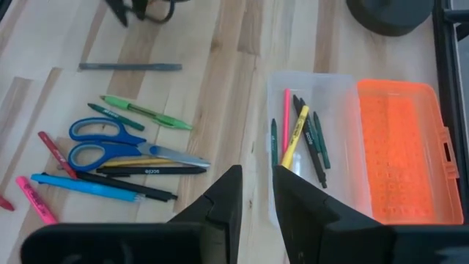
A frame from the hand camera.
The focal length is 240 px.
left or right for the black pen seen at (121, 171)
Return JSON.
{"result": "left"}
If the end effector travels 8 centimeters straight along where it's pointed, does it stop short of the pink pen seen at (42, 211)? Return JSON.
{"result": true}
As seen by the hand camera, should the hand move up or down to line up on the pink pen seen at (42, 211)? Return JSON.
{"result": "down"}
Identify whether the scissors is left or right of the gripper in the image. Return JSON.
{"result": "left"}
